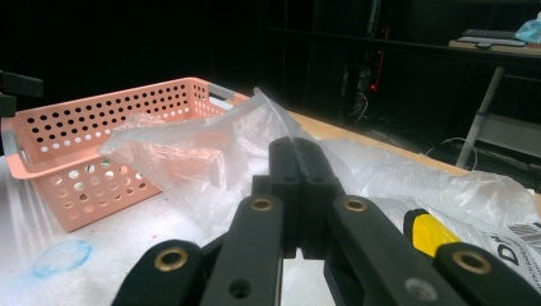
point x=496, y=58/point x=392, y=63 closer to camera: point x=496, y=58
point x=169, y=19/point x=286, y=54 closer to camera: point x=169, y=19
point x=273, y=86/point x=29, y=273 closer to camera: point x=29, y=273
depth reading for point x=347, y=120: 192cm
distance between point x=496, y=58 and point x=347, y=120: 113cm
